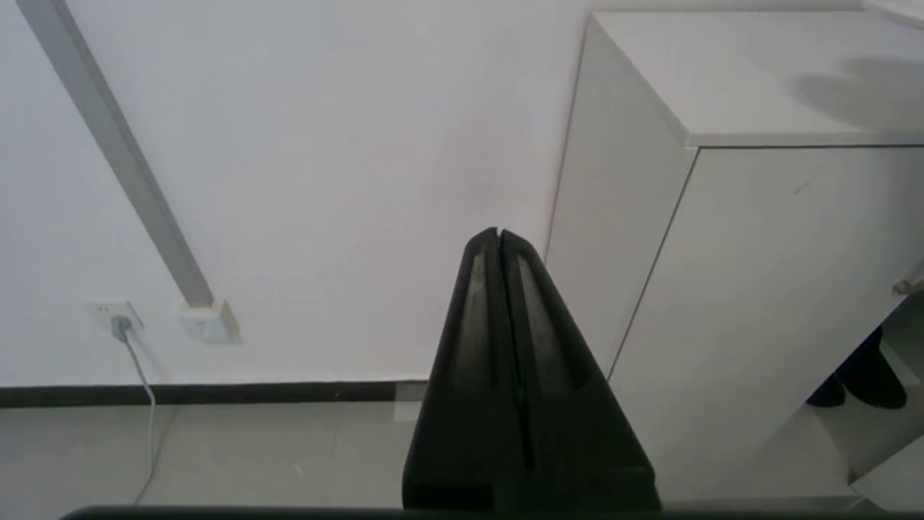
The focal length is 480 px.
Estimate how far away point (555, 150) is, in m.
0.565
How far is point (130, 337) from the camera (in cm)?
78.3
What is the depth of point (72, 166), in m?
0.567
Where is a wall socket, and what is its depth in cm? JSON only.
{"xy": [104, 308], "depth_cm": 73.5}
